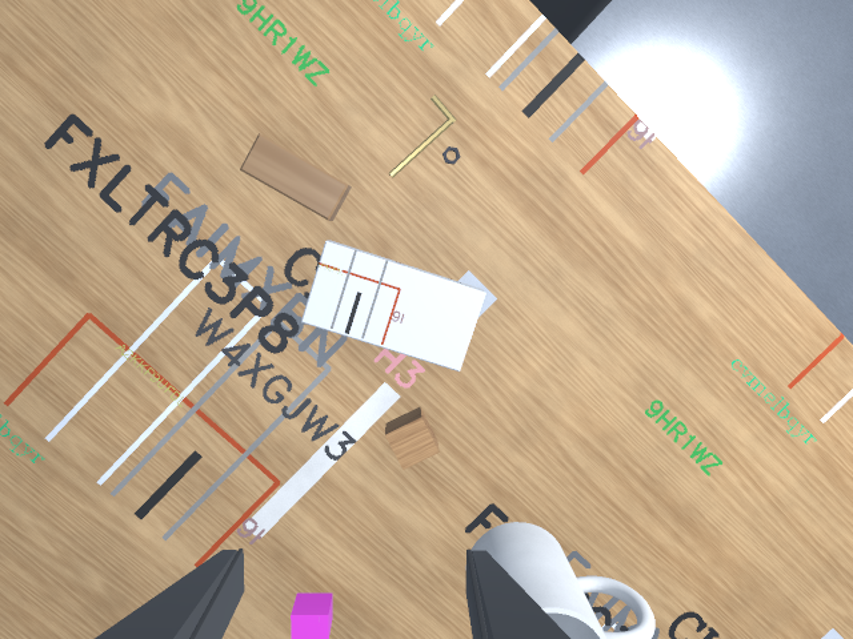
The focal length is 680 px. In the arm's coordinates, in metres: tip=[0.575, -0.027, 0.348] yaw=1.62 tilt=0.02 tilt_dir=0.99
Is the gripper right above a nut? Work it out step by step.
Nut: at (445, 157)
Going straight down, the gripper lands at: (387, 334)
Gap right in the picture ≈ 0.035 m
Gap up in the picture ≈ 0.106 m
Picture right, in the arm's axes = (cos(yaw), sin(yaw)) = (cos(1.62), sin(1.62)) = (-0.049, 0.999)
Picture up, in the arm's axes = (-sin(yaw), cos(yaw)) = (-0.999, -0.049)
Move = gap right × picture right + gap up × picture up = 0.035 × (-0.049, 0.999) + 0.106 × (-0.999, -0.049) = (-0.108, 0.030) m
Goal = tip + move = (0.575, -0.027) + (-0.108, 0.030) = (0.467, 0.003) m
Distance to move = √((-0.108)² + 0.030²) = 0.112 m
Lined up (within 0.02 m)? 0.112 ≥ 0.02, so no
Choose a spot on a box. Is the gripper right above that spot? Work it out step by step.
Box: at (393, 305)
Going straight down, the gripper lands at: (387, 334)
Gap right in the picture ≈ 0.004 m
Gap up in the picture ≈ 0.018 m
Picture right, in the arm's axes = (cos(yaw), sin(yaw)) = (cos(1.62), sin(1.62)) = (-0.049, 0.999)
Picture up, in the arm's axes = (-sin(yaw), cos(yaw)) = (-0.999, -0.049)
Move = gap right × picture right + gap up × picture up = 0.004 × (-0.049, 0.999) + 0.018 × (-0.999, -0.049) = (-0.018, 0.003) m
Goal = tip + move = (0.575, -0.027) + (-0.018, 0.003) = (0.557, -0.024) m
Distance to move = √((-0.018)² + 0.003²) = 0.018 m
Lined up (within 0.02 m)? 0.018 < 0.02, so yes
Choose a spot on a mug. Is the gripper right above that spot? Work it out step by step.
Mug: at (559, 583)
Going straight down, the gripper lands at: (387, 334)
Gap right in the picture ≈ 0.098 m
Gap up in the picture ≈ -0.131 m
Picture right, in the arm's axes = (cos(yaw), sin(yaw)) = (cos(1.62), sin(1.62)) = (-0.049, 0.999)
Picture up, in the arm's axes = (-sin(yaw), cos(yaw)) = (-0.999, -0.049)
Move = gap right × picture right + gap up × picture up = 0.098 × (-0.049, 0.999) + (-0.131) × (-0.999, -0.049) = (0.126, 0.104) m
Goal = tip + move = (0.575, -0.027) + (0.126, 0.104) = (0.701, 0.077) m
Distance to move = √(0.126² + 0.104²) = 0.163 m
Lined up (within 0.02 m)? 0.163 ≥ 0.02, so no
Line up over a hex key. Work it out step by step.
Hex key: at (429, 139)
Going straight down, the gripper lands at: (387, 334)
Gap right in the picture ≈ 0.025 m
Gap up in the picture ≈ 0.118 m
Picture right, in the arm's axes = (cos(yaw), sin(yaw)) = (cos(1.62), sin(1.62)) = (-0.049, 0.999)
Picture up, in the arm's axes = (-sin(yaw), cos(yaw)) = (-0.999, -0.049)
Move = gap right × picture right + gap up × picture up = 0.025 × (-0.049, 0.999) + 0.118 × (-0.999, -0.049) = (-0.119, 0.019) m
Goal = tip + move = (0.575, -0.027) + (-0.119, 0.019) = (0.456, -0.008) m
Distance to move = √((-0.119)² + 0.019²) = 0.121 m
Lined up before moving (within 0.02 m)? 0.121 ≥ 0.02, so no
